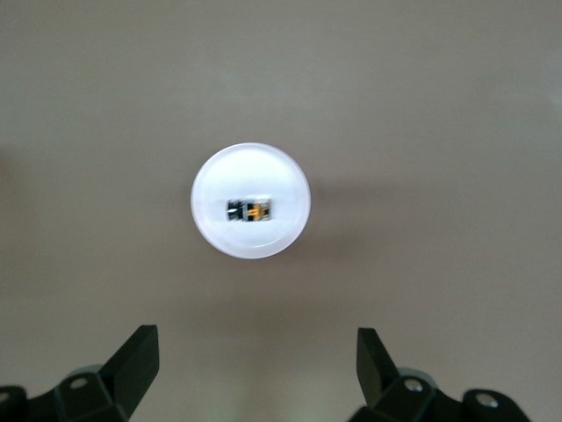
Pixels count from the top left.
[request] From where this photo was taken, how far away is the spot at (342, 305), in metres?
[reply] 0.592
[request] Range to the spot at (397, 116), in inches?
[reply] 20.7
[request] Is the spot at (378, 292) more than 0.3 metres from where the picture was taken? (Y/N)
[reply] Y
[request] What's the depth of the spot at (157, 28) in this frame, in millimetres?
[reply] 495
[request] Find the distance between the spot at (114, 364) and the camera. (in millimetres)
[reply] 117
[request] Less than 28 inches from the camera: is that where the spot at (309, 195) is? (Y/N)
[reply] Y
